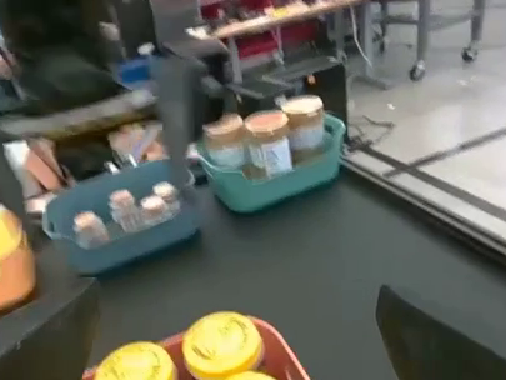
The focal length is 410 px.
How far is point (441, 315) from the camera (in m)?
0.08
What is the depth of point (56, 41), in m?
0.23
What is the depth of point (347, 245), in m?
0.48
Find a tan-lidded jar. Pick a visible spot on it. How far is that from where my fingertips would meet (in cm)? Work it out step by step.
Where the fingertips would meet: pixel (243, 295), depth ≈ 10.9 cm
Tan-lidded jar: pixel (225, 130), depth ≈ 56.9 cm
Ahead = object depth − fingertip depth = 56.9 − 10.9 = 46.0 cm
Right of the fingertips ≈ 2.0 cm
Down from the fingertips ≈ -15.4 cm
Distance = √(ahead² + right² + down²) = √(46.0² + 2.0² + (-15.4)²) = 48.6 cm
